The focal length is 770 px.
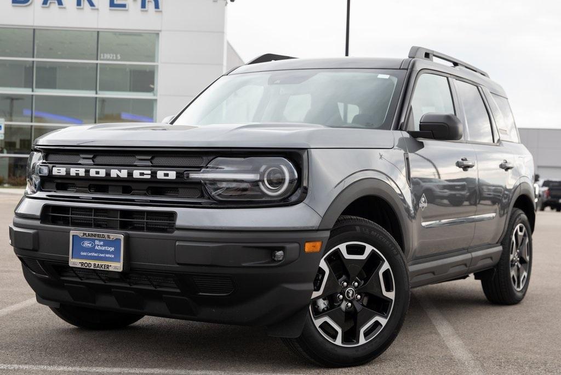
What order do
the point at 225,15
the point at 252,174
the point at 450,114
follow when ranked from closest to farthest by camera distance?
the point at 252,174 < the point at 450,114 < the point at 225,15

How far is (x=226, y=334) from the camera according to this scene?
5062 mm

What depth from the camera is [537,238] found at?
1510 centimetres

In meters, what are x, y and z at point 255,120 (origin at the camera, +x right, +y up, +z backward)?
(-0.17, 0.44, -5.11)

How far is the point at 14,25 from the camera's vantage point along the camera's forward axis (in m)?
28.3

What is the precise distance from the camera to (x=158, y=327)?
5.27m

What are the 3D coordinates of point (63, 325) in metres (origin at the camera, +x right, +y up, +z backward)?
(-1.47, -0.94, -5.21)

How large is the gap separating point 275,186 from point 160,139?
65 centimetres

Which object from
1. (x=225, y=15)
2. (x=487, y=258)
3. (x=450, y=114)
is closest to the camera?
(x=450, y=114)

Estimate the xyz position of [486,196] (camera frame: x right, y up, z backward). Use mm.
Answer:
(1553, -66, -5801)

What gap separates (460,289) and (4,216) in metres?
11.6

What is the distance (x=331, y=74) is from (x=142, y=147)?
1.79 metres

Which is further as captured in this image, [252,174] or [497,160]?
[497,160]

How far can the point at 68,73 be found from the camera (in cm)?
2839

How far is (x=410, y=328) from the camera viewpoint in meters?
5.48

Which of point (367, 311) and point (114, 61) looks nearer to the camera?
point (367, 311)

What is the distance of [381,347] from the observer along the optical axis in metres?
4.29

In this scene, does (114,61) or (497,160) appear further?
(114,61)

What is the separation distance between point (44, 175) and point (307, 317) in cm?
165

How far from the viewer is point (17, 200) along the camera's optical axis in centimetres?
2209

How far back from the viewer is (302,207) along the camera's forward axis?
148 inches

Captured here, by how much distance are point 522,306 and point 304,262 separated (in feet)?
11.7

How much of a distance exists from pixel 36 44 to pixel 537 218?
1884 centimetres
